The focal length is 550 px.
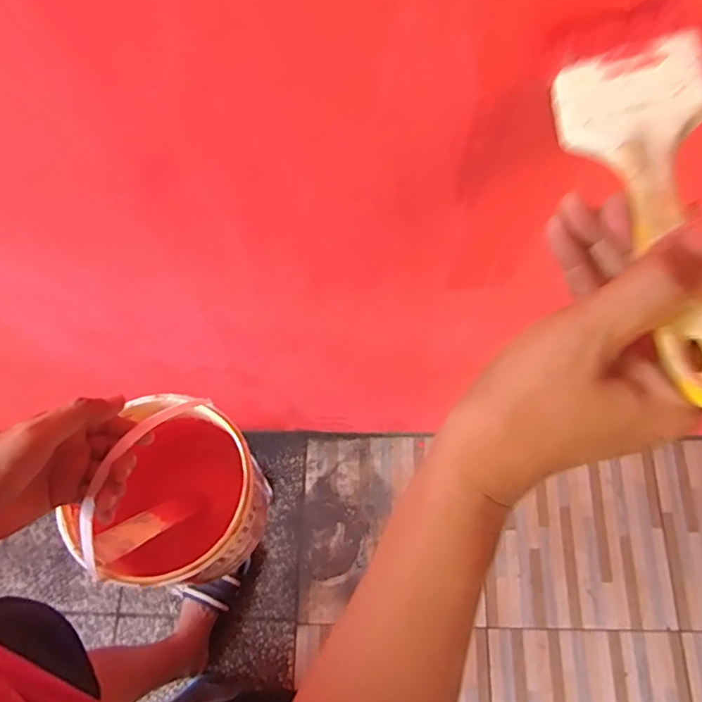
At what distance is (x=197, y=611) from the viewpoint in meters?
1.198

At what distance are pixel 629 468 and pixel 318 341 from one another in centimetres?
95.8

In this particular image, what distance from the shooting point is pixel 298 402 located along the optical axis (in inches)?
41.53

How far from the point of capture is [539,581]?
1.243m

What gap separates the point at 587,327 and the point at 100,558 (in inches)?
19.56

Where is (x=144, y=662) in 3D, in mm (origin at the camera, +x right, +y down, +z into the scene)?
(-386, 585, 1070)

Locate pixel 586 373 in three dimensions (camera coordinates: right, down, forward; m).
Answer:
(0.085, 0.008, 0.195)

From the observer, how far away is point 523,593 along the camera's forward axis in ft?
3.987

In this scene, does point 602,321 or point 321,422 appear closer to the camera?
point 602,321

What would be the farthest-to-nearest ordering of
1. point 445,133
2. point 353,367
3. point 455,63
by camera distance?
point 353,367, point 445,133, point 455,63

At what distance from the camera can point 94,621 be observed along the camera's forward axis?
1.300m

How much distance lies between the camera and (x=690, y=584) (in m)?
1.225

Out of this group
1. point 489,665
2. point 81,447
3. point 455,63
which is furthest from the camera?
point 489,665

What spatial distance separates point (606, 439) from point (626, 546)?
125.4 cm

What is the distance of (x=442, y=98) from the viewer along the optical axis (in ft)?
1.041

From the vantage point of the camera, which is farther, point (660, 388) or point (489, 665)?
point (489, 665)

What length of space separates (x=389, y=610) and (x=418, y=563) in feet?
0.105

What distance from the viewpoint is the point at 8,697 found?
400mm

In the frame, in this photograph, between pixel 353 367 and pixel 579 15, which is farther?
pixel 353 367

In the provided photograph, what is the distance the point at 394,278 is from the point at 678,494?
112.3 cm

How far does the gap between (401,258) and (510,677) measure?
107.6 centimetres

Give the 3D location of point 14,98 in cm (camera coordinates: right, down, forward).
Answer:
(-19.7, -14.8, 32.7)

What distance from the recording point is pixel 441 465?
23.0 centimetres
